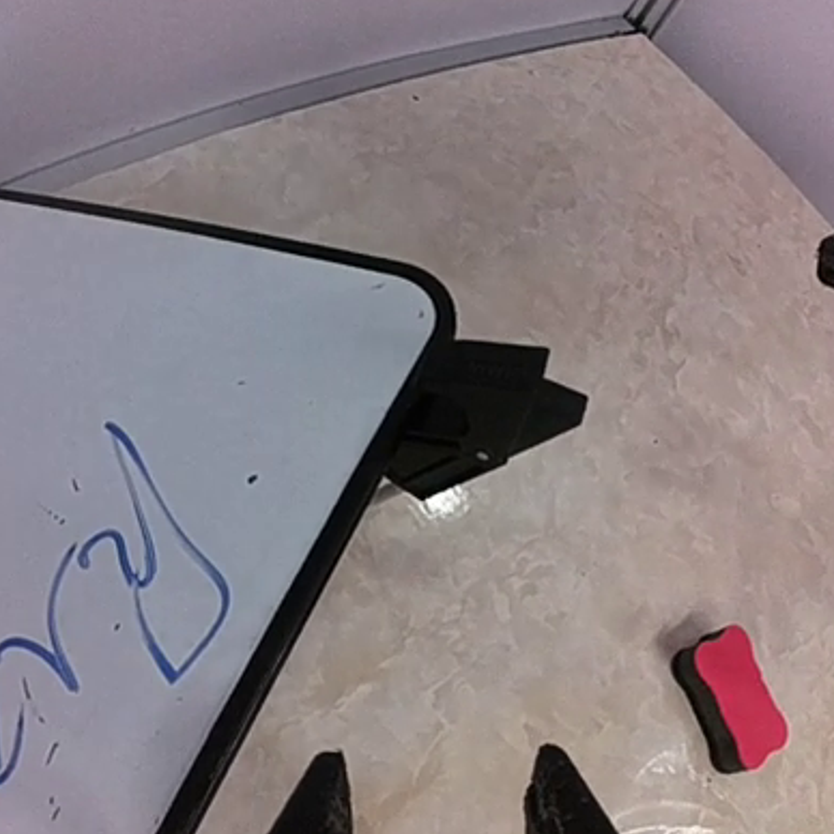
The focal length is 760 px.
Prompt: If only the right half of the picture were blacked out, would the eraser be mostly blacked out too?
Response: yes

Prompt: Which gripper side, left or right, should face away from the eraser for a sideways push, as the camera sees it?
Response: left

